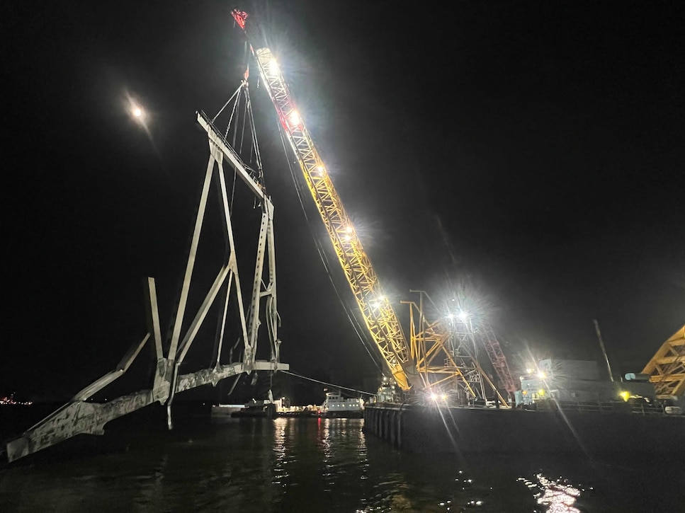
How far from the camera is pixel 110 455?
28979 mm

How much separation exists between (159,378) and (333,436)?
32.8 metres

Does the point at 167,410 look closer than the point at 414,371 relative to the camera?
Yes

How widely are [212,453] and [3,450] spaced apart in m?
16.1

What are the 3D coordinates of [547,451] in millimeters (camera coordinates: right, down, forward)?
(14238, 13545, 29024)

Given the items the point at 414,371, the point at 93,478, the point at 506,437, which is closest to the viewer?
the point at 93,478

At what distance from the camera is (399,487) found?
18307 millimetres

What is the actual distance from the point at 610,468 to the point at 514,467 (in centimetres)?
681

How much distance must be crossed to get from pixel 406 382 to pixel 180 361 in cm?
3816

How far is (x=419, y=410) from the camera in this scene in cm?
2976

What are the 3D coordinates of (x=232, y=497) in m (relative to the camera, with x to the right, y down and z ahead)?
(-4.26, 9.36, 15.77)

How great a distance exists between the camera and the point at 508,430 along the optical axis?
29093 mm

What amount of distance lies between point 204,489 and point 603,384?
134ft

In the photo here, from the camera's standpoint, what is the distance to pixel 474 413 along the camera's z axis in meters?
29.1

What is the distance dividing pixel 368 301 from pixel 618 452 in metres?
27.7

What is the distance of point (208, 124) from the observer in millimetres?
21516

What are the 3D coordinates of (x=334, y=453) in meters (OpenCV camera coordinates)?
(-0.61, 14.63, 30.49)

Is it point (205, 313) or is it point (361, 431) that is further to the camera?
point (361, 431)

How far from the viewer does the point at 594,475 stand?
23.0m

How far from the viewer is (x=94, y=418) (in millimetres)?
17604

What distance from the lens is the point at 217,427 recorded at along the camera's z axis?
72.2 meters

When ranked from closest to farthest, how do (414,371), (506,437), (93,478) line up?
(93,478) → (506,437) → (414,371)
